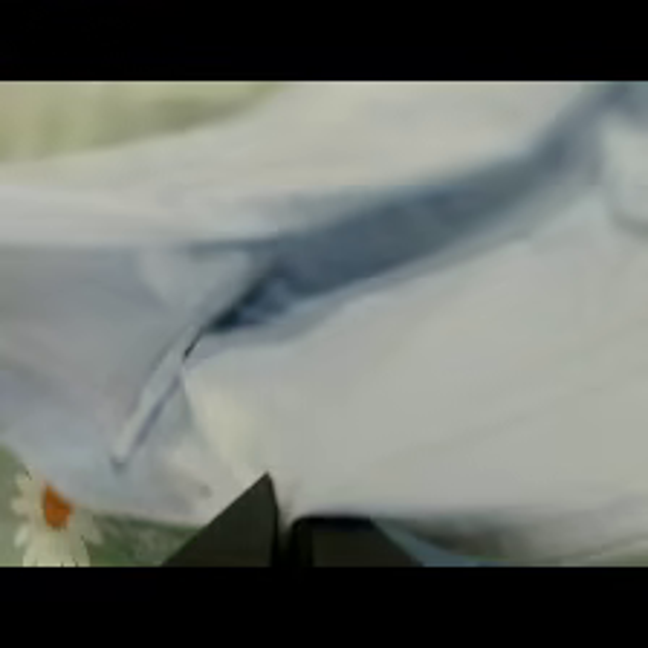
<question>Find the distance between the spot at 209,527 and the camera. Answer in metres.</question>
<answer>Depth: 0.148m.</answer>
<question>what is distance of the spot at 305,504 to the camera
Answer in metres.</question>
<answer>0.166m, roughly.</answer>
<question>Which is further into the scene, the spot at 351,551 or the spot at 322,510?</question>
<answer>My answer is the spot at 322,510.</answer>
<question>Camera-to-spot at 325,516 range? Answer in metres.</question>
<answer>Roughly 0.156m from the viewpoint.</answer>
<question>How far is it from the spot at 351,551 over to the spot at 209,527? Answer in metres.</question>
<answer>~0.032m</answer>
